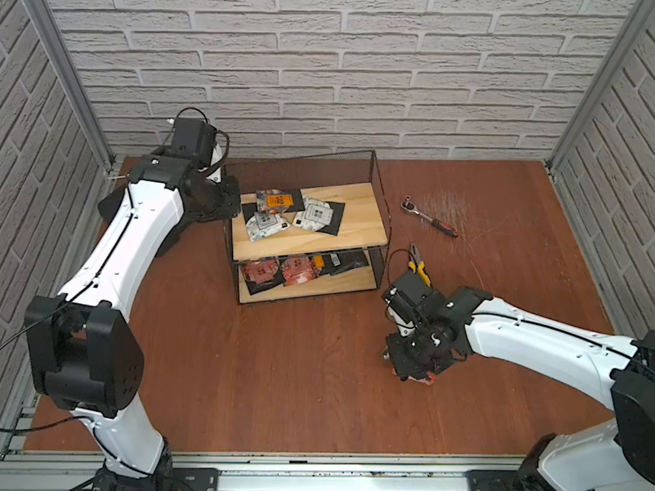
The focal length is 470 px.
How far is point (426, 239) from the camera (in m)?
1.08
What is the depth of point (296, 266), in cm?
99.5
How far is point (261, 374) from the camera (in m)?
0.88
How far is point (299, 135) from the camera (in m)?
1.21
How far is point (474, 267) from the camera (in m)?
1.03
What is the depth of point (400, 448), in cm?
80.7
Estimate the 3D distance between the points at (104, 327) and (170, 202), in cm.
17.6
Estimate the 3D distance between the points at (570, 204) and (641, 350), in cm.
82.7
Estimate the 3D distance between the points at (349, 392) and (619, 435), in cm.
45.7
